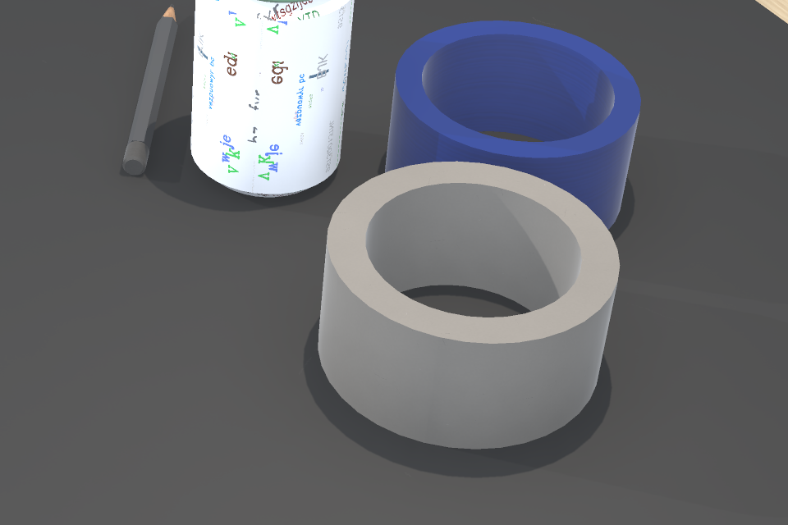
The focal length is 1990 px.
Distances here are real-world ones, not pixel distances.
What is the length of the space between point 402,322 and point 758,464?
13.7 centimetres

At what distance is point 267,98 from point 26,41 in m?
0.16

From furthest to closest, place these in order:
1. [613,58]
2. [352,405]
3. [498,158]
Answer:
1. [613,58]
2. [498,158]
3. [352,405]

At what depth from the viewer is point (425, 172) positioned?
728mm

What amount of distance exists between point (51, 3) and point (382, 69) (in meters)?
0.15

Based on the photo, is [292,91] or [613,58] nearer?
[292,91]

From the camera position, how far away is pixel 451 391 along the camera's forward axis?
0.67 metres

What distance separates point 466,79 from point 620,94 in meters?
0.07

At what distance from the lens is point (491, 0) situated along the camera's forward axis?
92.2cm

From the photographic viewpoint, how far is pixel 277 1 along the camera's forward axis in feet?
2.39

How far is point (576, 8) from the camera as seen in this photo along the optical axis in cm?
92.3

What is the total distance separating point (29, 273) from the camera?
0.74 meters

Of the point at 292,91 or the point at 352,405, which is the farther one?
the point at 292,91

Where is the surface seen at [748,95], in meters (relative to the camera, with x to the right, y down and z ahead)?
(0.156, -0.074, 0.878)

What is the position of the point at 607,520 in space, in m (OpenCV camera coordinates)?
(0.071, 0.086, 0.664)

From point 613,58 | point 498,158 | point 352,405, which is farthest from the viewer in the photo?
point 613,58

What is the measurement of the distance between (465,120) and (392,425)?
0.614 ft

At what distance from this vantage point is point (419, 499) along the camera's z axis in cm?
66.4

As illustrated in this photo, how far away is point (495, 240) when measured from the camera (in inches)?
29.08

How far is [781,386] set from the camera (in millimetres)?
725

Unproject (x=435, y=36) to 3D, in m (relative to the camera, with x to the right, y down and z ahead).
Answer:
(0.017, -0.091, 0.802)

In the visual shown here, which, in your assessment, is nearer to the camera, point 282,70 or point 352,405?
point 352,405

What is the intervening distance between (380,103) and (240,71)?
0.11m
